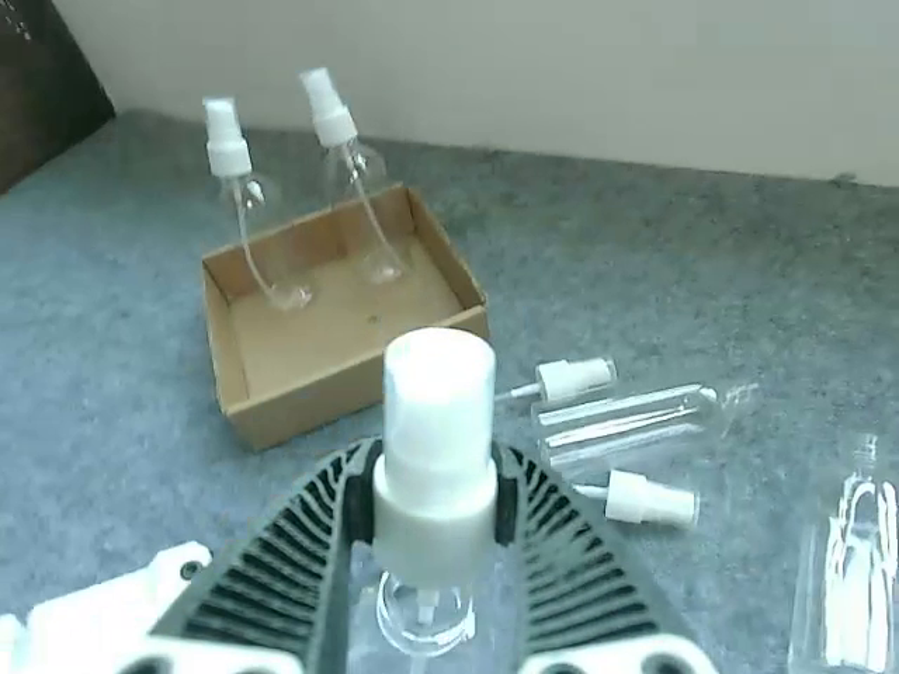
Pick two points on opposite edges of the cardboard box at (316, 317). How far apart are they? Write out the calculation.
True span: about 15.7 cm
Edges: (213, 362), (459, 257)
Apparent span = sqrt((459 - 213)^2 + (362 - 257)^2) = 267 px
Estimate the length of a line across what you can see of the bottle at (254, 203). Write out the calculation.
True span: about 14.3 cm
Edges: (213, 99), (295, 308)
Apparent span = sqrt((295 - 213)^2 + (308 - 99)^2) = 225 px
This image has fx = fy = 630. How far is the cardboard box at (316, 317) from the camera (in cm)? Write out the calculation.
Distance = focal length * true span / apparent span = 630 * 15.7 / 267 = 37.0 cm
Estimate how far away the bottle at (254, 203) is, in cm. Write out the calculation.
Distance = focal length * true span / apparent span = 630 * 14.3 / 225 = 40.0 cm
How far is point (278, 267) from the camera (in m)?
0.42
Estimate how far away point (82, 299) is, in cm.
48.9
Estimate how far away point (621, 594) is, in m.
0.09
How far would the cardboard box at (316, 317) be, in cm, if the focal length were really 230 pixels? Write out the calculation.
Distance = focal length * true span / apparent span = 230 * 15.7 / 267 = 13.5 cm
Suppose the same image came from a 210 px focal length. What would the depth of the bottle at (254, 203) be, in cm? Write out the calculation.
Distance = focal length * true span / apparent span = 210 * 14.3 / 225 = 13.3 cm
